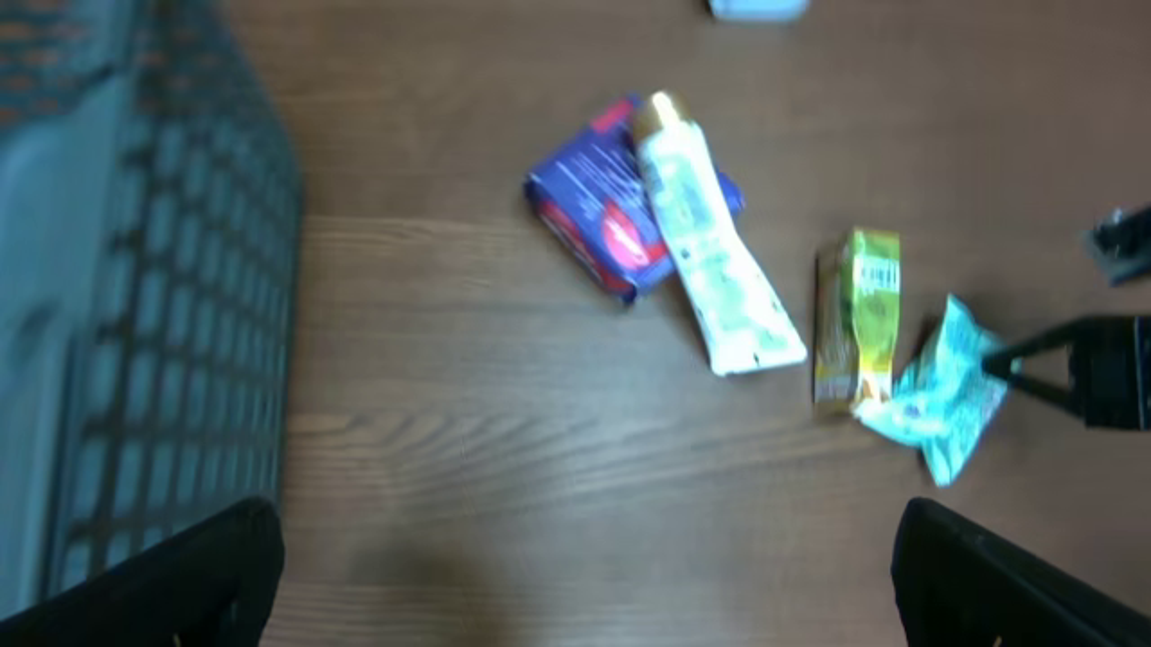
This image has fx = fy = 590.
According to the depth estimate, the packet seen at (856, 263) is 44 centimetres from the camera.
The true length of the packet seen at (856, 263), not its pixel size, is 13 centimetres.
